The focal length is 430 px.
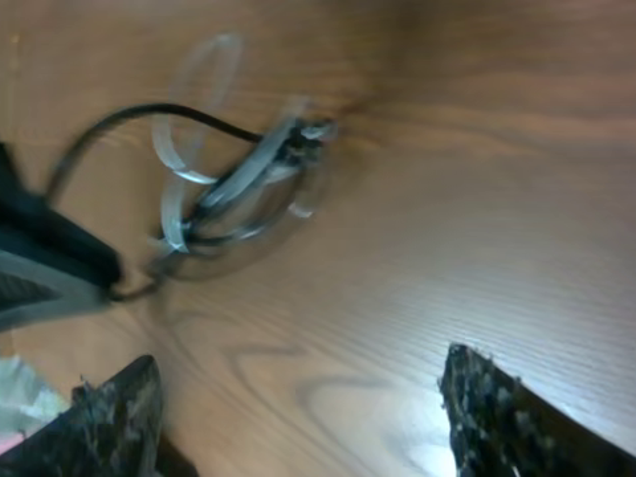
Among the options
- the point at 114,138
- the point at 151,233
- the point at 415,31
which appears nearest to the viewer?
the point at 415,31

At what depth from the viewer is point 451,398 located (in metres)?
0.094

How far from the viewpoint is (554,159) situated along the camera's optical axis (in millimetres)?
265

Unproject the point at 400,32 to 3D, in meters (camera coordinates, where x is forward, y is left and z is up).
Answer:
(0.321, -0.061, 0.153)

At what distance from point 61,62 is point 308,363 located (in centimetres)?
65.6

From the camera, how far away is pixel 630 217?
244 millimetres

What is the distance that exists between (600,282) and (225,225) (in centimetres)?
32.6

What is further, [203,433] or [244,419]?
[203,433]

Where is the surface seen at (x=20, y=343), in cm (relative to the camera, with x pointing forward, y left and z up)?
(86.8, 63.2, -22.4)

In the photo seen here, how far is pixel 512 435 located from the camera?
68 millimetres

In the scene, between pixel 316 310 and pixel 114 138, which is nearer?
pixel 316 310

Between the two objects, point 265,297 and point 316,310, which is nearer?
point 316,310

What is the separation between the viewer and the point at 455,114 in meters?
0.300

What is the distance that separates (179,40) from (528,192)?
1.352ft

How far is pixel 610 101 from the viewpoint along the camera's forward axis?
0.812ft

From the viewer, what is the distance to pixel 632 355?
24.6 centimetres

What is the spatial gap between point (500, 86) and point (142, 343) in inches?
20.11

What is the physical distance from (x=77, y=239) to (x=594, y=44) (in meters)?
0.284

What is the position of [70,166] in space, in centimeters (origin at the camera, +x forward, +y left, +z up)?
(68.1, 40.8, 11.9)

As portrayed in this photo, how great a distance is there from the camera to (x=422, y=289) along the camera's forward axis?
0.320m

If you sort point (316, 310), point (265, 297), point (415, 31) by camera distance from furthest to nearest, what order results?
point (265, 297) → point (316, 310) → point (415, 31)

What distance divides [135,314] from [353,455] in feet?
1.165

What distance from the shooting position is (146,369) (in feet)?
0.280
